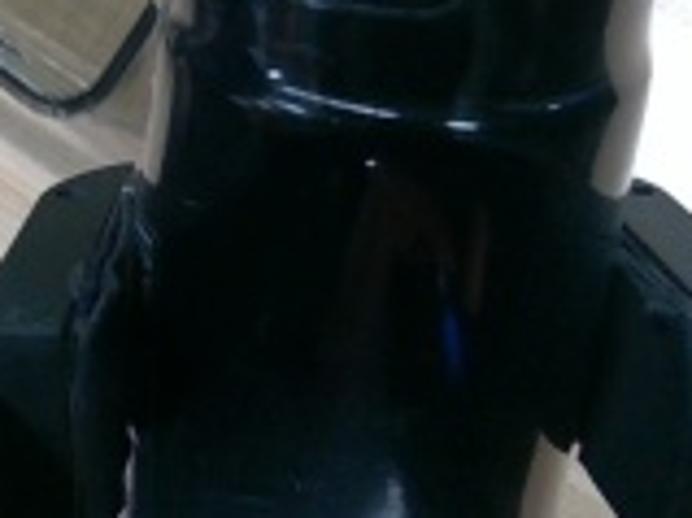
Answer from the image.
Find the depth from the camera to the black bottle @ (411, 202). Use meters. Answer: 0.071 m
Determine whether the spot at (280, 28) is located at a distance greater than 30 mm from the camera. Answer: yes
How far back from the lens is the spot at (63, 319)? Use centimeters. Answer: 7.3 cm
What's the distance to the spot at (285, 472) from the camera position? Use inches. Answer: 3.2 in
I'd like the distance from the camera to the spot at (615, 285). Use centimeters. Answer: 8.7 cm
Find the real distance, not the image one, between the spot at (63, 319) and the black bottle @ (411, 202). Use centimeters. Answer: 2.8 cm
